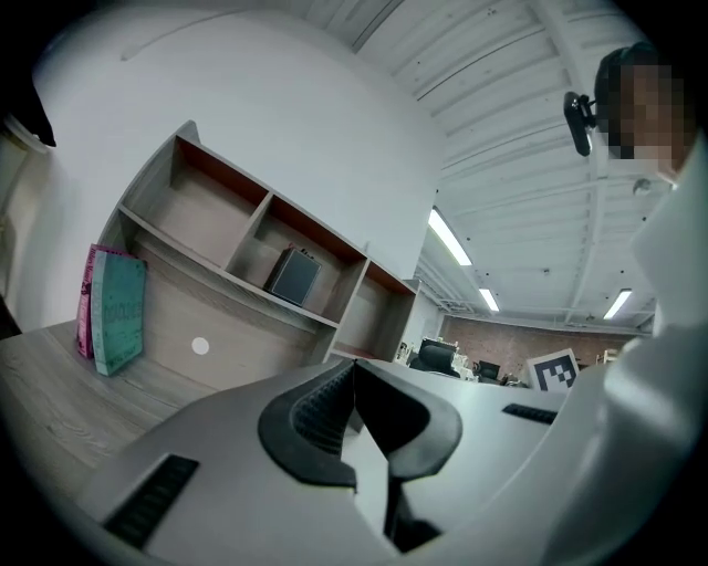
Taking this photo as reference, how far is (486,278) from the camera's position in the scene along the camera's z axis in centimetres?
301.3

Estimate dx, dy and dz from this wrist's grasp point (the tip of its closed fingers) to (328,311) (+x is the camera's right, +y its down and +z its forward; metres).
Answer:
(-0.088, 0.043, 0.403)

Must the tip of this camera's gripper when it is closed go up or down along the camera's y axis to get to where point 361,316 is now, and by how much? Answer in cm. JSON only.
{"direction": "down", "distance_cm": 8.4}

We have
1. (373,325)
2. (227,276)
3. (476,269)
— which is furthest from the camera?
(476,269)

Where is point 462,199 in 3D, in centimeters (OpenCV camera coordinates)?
(138.6, -103.0, 177.7)

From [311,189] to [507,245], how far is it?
2.960 metres

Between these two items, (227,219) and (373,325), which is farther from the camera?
(373,325)

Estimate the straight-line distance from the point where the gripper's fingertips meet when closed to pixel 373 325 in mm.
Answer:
560

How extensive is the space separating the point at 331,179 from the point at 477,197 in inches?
80.25

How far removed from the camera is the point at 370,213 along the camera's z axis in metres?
0.645

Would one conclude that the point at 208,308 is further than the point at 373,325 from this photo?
No

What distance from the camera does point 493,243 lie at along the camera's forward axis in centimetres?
214.9

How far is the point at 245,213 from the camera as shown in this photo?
1.349ft

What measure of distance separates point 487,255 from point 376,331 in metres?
2.949

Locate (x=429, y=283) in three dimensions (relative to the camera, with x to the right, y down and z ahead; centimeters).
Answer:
(200.5, 8.1, 417.3)

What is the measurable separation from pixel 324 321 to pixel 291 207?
0.292 meters

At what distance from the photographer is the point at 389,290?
0.676m

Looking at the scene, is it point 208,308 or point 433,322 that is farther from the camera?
point 433,322

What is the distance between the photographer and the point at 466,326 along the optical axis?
4.673 meters

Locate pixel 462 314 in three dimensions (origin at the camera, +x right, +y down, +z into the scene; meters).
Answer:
(3.469, 1.084, 4.702)

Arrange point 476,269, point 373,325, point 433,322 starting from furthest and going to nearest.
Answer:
point 433,322 → point 476,269 → point 373,325

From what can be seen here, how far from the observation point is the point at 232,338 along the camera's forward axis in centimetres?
39.5

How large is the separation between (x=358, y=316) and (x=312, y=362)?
24.2cm

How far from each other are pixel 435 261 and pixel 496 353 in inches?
131.69

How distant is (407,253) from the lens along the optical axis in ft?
2.493

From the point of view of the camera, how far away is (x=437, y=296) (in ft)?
15.027

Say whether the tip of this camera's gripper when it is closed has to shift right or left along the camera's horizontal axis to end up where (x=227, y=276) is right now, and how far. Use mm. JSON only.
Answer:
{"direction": "left", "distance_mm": 264}
